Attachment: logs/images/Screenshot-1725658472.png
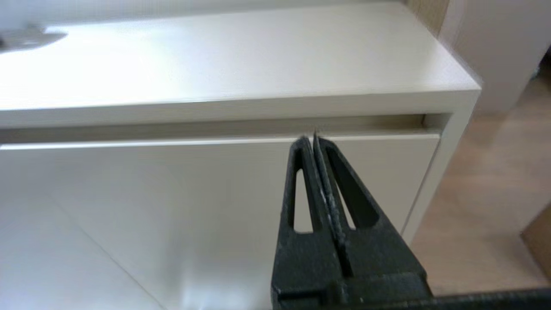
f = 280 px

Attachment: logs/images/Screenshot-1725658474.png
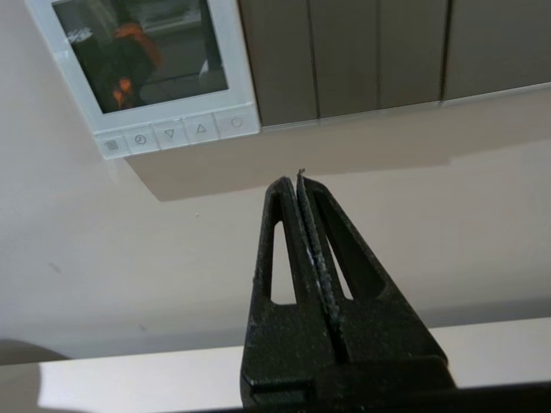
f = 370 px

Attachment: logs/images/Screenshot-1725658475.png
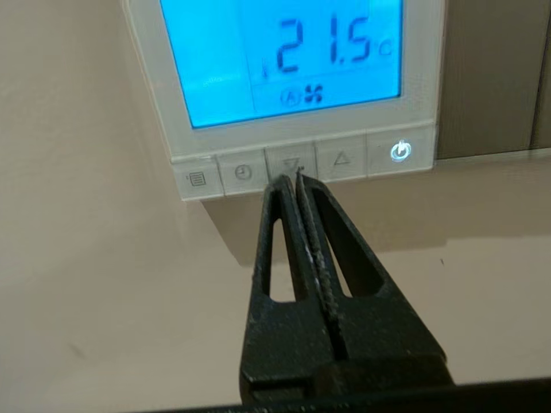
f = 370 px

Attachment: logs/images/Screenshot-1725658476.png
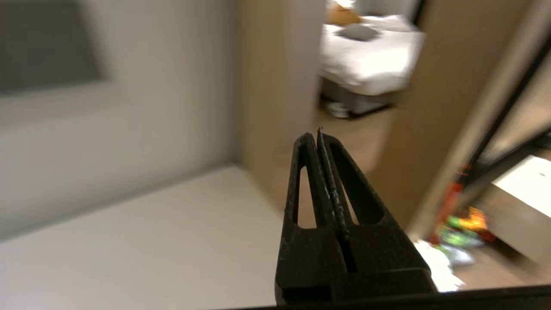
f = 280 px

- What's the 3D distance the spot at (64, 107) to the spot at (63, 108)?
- 0.2 centimeters.
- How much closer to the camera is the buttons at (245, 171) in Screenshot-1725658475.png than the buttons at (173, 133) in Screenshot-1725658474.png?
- 5.8 centimeters.
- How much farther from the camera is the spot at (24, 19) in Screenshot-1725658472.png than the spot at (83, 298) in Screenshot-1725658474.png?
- 26.8 centimeters.
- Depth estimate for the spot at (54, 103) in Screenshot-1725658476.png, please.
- 39.7 centimeters.
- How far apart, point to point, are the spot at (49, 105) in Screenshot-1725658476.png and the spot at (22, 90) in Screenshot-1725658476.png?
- 3.3 centimeters.
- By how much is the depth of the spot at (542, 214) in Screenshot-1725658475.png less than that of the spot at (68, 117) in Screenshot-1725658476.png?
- 26.9 centimeters.
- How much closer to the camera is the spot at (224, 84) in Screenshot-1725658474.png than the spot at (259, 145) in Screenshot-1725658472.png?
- 10.7 centimeters.
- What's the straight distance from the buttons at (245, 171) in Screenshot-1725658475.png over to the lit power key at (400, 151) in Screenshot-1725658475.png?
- 4.7 centimeters.
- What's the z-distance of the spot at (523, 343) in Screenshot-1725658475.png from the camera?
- 17.8 centimeters.
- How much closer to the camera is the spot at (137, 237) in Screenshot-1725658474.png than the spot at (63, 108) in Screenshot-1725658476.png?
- 17.4 centimeters.
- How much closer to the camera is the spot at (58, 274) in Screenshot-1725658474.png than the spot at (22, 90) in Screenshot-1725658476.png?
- 12.6 centimeters.
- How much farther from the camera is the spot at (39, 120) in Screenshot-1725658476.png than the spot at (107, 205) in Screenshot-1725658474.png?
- 17.8 centimeters.
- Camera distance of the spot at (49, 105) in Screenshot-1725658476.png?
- 39.2 centimeters.
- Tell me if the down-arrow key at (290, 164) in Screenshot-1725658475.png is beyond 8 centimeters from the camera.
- Yes.
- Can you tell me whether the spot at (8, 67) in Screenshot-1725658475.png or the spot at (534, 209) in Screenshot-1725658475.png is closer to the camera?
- The spot at (8, 67) in Screenshot-1725658475.png.
